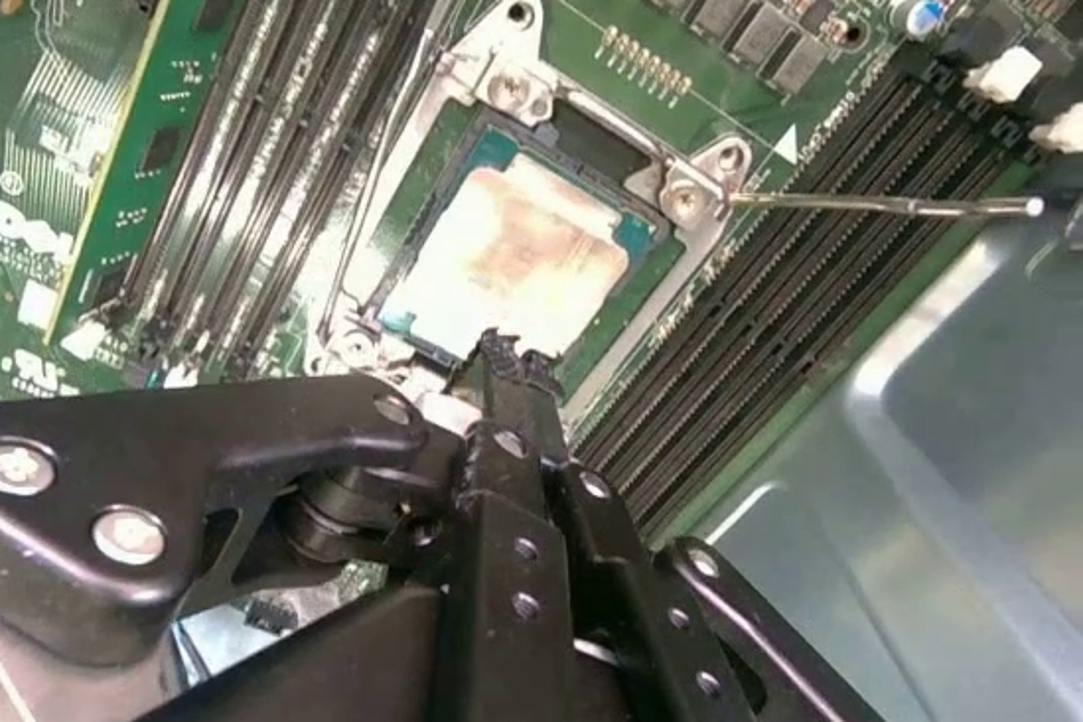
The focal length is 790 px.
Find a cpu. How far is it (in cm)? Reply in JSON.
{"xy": [511, 253], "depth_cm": 17.8}
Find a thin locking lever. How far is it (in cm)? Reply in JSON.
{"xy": [866, 204], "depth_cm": 16.9}
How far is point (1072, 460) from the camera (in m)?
0.146
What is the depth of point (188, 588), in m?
0.070
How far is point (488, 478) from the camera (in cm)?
10.9
